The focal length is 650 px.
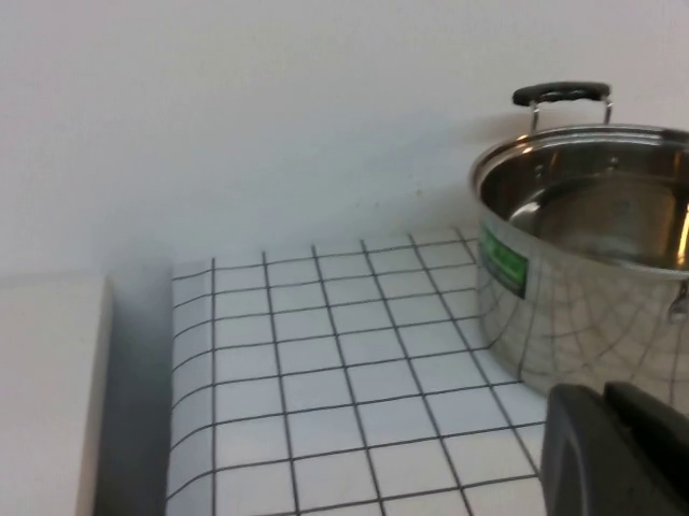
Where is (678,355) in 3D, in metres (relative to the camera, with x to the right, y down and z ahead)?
(0.209, 0.055, 0.406)

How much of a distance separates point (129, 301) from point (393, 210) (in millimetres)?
276

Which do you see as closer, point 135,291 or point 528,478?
point 528,478

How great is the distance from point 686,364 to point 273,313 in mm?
308

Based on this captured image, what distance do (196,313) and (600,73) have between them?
1.398 ft

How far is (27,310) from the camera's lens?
0.583 meters

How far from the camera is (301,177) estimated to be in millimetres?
608

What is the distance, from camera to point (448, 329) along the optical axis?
52.2 centimetres

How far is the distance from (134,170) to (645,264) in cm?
45.5

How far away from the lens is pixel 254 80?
559mm

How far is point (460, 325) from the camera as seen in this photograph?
52.7 centimetres

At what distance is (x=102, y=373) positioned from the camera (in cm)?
54.0

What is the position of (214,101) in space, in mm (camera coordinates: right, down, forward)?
(-109, -143, 564)

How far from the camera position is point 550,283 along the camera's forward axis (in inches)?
15.98

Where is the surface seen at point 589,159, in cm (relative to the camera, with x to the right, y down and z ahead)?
(21.2, -9.1, 55.9)

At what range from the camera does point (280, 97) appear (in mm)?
570

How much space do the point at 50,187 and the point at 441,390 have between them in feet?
1.253

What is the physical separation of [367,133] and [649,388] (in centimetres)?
31.9

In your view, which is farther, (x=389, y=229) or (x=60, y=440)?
(x=389, y=229)

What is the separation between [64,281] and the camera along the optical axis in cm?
61.9

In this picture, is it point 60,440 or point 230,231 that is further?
point 230,231
